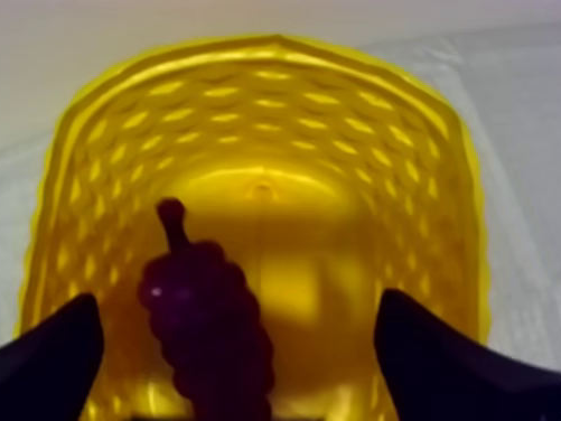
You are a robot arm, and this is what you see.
What's the distance to the surface at <466, 226> from the camera position? Roughly is fine.
About 17 cm from the camera.
So how far away from us is the yellow basket at <260, 146> in this picture? Roughly is fine.
It's roughly 26 cm from the lens.
Using depth, how far is the yellow basket at <260, 146> from the surface at <466, 226>? Roughly is fine.
I'd say 13 cm.
Which is the closer of the two, the surface at <372, 146> or the surface at <411, 59>?
The surface at <372, 146>, I think.
